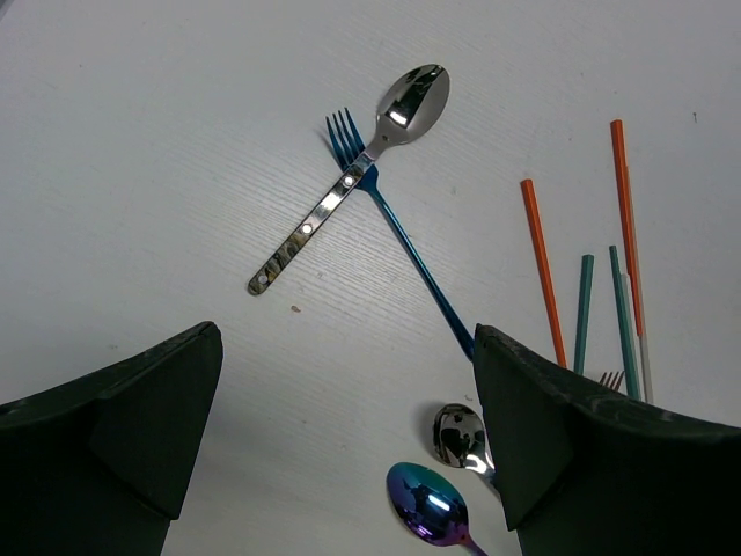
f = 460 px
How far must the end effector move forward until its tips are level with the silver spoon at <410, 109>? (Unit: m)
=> That'd be 0.225 m.
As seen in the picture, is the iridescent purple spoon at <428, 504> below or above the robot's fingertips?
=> The iridescent purple spoon at <428, 504> appears below the robot's fingertips in the picture.
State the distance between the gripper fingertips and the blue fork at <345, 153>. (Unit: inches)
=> Around 8.5 in, I'd say.
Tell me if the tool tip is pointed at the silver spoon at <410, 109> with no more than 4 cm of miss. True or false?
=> false
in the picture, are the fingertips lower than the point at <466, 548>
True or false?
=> False.
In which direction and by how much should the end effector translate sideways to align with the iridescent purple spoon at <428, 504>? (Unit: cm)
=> It comes to 5.4 cm to the right.
